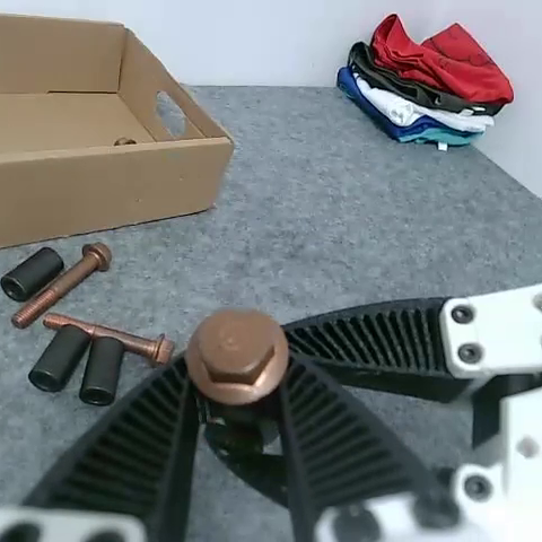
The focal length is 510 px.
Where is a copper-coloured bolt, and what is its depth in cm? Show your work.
Location: (236, 358)
Edge pixels: (186, 357), (288, 357)
Span in pixels = 288 − 186 = 102 px
True span ≈ 2.2 cm
Distance from the camera = focal length × true span ÷ span in pixels = 510 × 2.2 ÷ 102 = 11.0 cm
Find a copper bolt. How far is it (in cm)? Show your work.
Location: (95, 254)
Edge pixels: (14, 315), (108, 248)
Span in pixels = √((108 − 14)² + (315 − 248)²) = 115 px
True span ≈ 7.0 cm
Distance from the camera = focal length × true span ÷ span in pixels = 510 × 7.0 ÷ 115 = 31.0 cm
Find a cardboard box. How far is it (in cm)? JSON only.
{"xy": [23, 102], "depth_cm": 43.7}
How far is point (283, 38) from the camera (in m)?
0.605
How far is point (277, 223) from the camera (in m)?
0.439
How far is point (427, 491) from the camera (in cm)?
7.5
